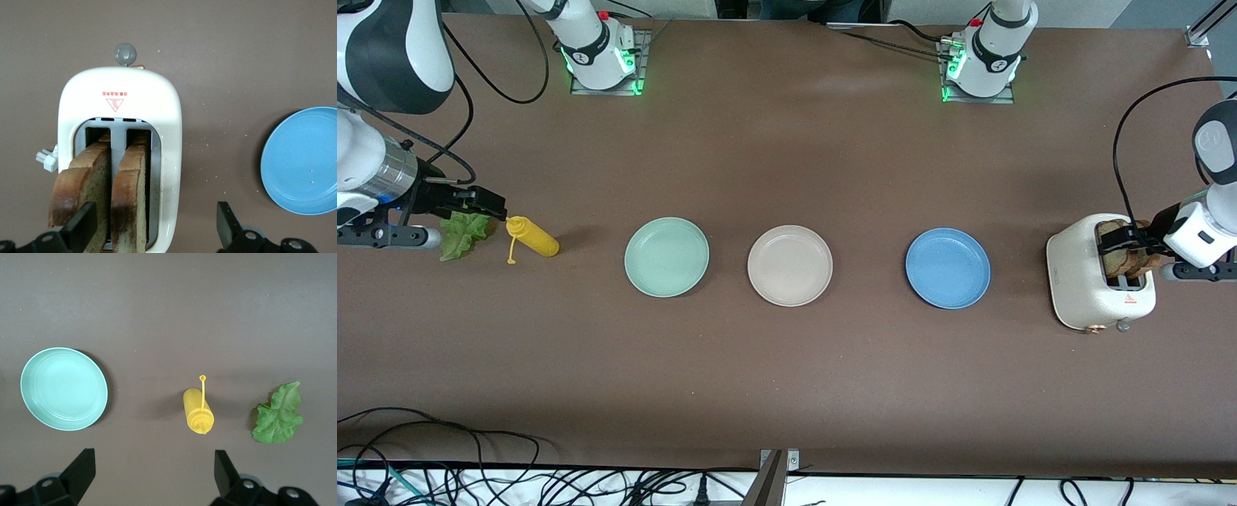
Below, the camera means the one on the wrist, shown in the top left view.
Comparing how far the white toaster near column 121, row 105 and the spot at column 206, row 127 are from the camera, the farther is the spot at column 206, row 127.
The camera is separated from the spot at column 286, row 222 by 39.8 cm.
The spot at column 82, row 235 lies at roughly 12.7 cm from the camera.
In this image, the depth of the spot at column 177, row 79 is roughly 35.6 cm.
